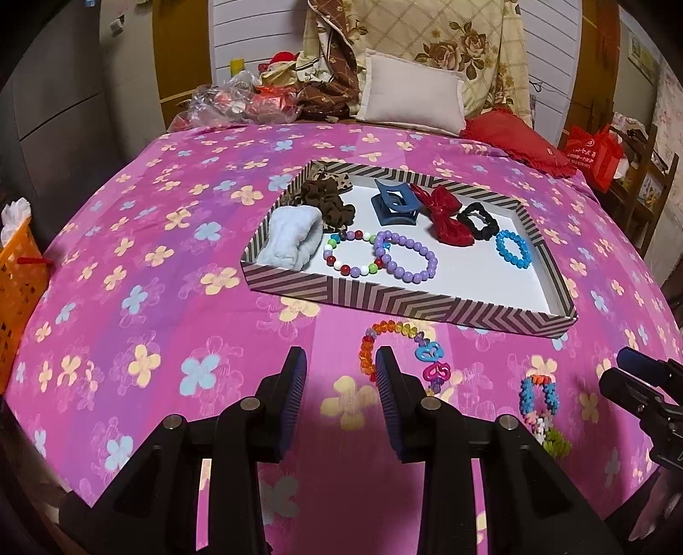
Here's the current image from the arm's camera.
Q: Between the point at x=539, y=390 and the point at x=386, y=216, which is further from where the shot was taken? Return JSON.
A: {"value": "point at x=386, y=216"}
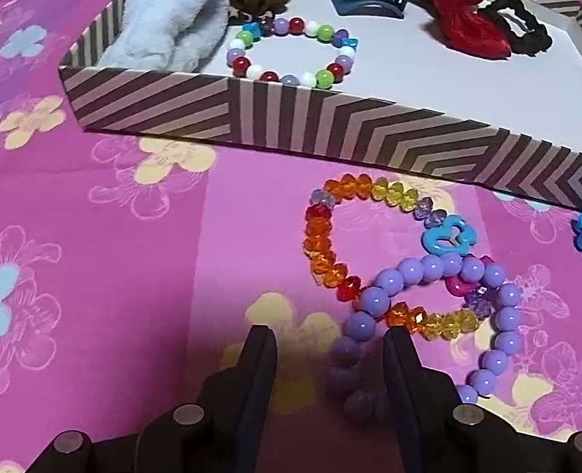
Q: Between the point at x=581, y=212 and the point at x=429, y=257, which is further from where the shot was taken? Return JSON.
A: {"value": "point at x=581, y=212"}
